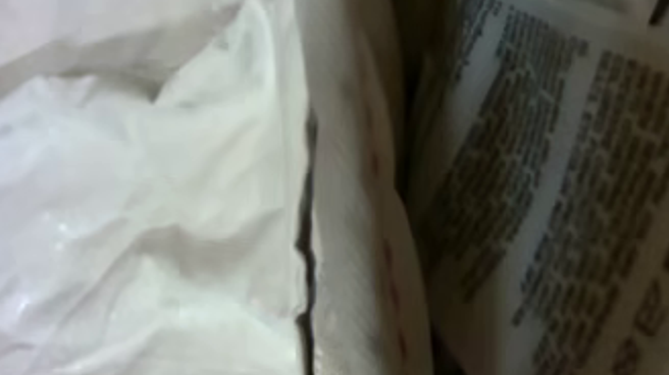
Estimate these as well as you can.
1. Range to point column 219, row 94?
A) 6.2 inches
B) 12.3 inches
B
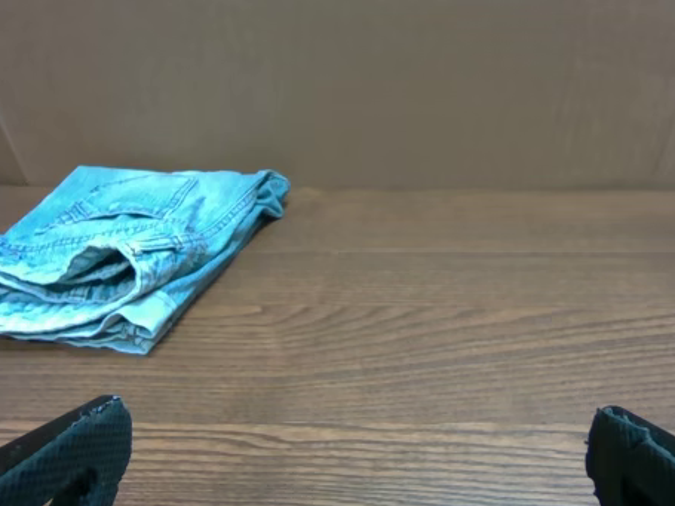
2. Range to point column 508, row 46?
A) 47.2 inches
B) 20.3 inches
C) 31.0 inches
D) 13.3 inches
B
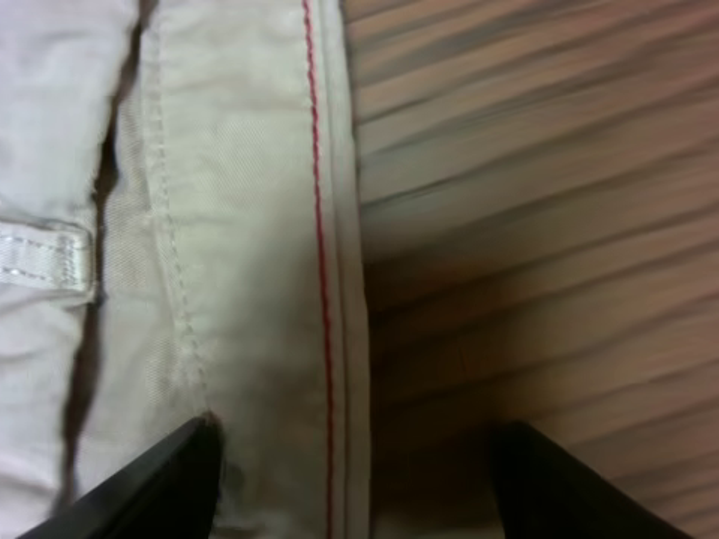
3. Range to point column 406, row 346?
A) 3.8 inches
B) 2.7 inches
A
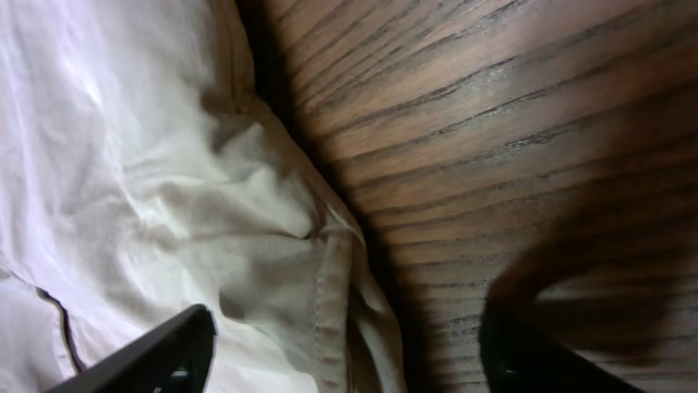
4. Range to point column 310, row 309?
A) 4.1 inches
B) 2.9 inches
A
